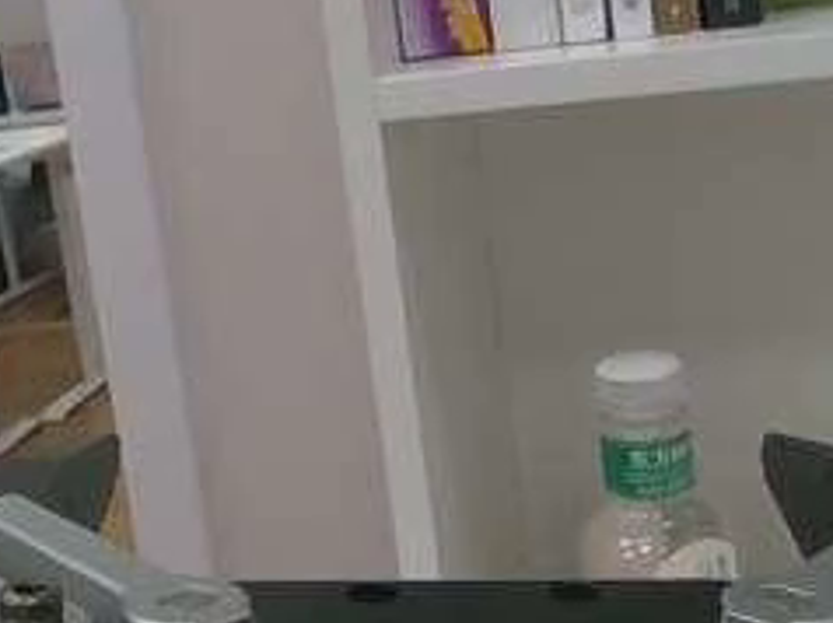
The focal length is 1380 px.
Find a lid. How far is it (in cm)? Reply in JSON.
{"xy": [635, 386], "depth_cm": 60.1}
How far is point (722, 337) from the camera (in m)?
0.815
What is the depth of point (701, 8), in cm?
60.2
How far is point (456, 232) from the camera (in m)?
0.731
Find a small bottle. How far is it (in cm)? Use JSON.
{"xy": [652, 530], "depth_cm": 60.6}
